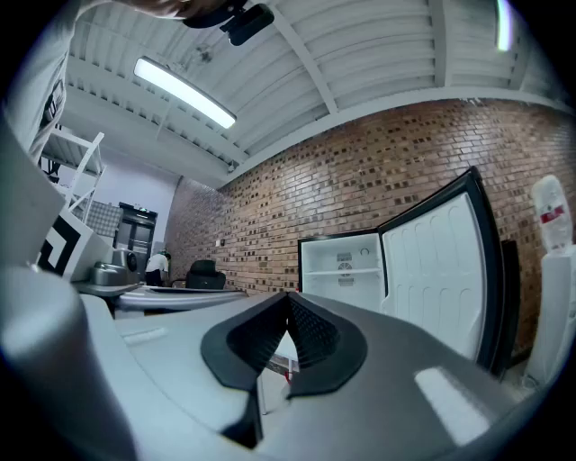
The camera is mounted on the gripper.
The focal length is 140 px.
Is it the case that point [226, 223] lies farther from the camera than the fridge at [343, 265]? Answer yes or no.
Yes
